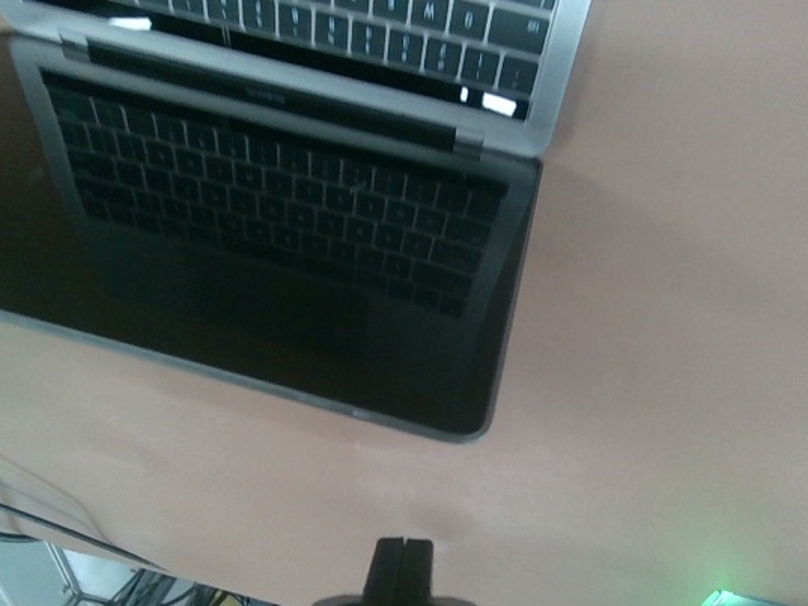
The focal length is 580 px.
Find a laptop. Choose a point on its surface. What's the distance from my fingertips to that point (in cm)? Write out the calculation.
Where the fingertips would meet: at (407, 575), depth ≈ 16.4 cm
Laptop: at (294, 184), depth ≈ 25.3 cm
Forward = object depth − fingertip depth = 25.3 − 16.4 = 8.9 cm
Right of the fingertips ≈ -5.5 cm
Down from the fingertips ≈ -13.8 cm
Distance = √(forward² + right² + down²) = √(8.9² + (-5.5)² + (-13.8)²) = 17.3 cm
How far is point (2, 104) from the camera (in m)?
0.263
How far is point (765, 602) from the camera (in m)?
0.503
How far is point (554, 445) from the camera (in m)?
0.433
